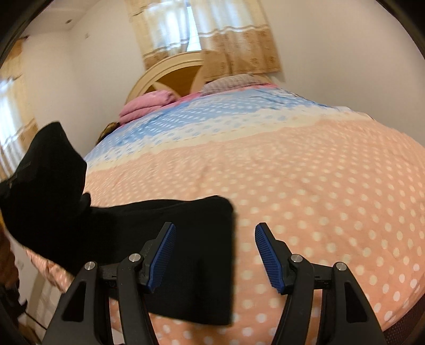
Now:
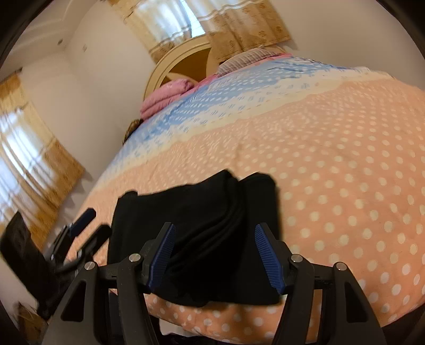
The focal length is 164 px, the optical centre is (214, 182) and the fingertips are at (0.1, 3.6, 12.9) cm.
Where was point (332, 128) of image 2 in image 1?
[300, 162]
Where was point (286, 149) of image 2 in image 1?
[251, 177]
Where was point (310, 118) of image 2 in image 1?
[280, 150]
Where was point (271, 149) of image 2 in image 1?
[236, 175]
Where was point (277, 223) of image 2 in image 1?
[231, 248]
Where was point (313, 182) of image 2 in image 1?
[272, 212]
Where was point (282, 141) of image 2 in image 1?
[248, 169]
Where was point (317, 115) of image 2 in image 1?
[288, 148]
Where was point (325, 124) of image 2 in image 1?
[294, 157]
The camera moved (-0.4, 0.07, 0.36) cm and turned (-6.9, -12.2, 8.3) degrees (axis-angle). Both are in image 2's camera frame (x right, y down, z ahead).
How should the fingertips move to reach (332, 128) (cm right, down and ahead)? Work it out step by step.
Match in image 1: (300, 162)
Lens distortion: too large to triangulate
Depth ≈ 17.5 cm
Right of the camera ≈ 16.5 cm
Down from the camera ≈ -7.6 cm
Offset = (right, down, depth) − fingertips = (16.5, -7.6, 17.5) − (0.1, 3.6, 12.9) = (16.4, -11.2, 4.6) cm
Would closing now pinch that exact spot? no
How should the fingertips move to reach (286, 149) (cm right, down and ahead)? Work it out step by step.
Match in image 1: (251, 177)
Lens distortion: small
With the camera's turn undone = (251, 177) rotated by (6.9, 12.2, -8.3) degrees = (288, 147)
Shift in x = 288 − 286 = 2 px, too small to triangulate
Depth ≈ 20.5 cm
Right of the camera ≈ 9.9 cm
Down from the camera ≈ -4.6 cm
Offset = (right, down, depth) − fingertips = (9.9, -4.6, 20.5) − (0.1, 3.6, 12.9) = (9.8, -8.2, 7.6) cm
Would closing now pinch that exact spot? no
